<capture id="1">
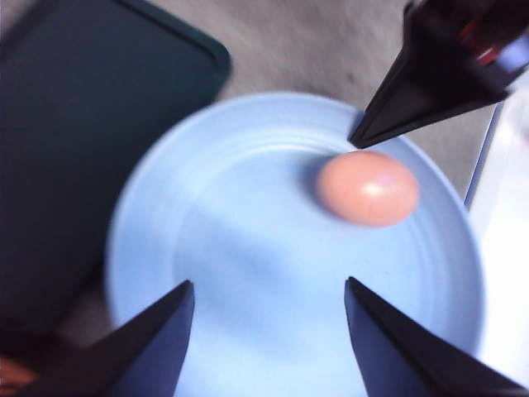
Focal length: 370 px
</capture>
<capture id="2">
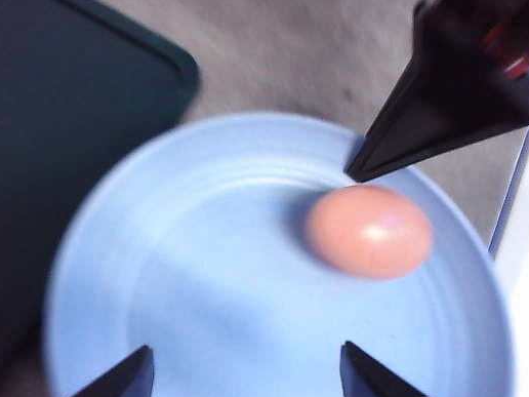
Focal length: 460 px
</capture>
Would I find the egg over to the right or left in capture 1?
right
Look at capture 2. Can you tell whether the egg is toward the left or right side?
right
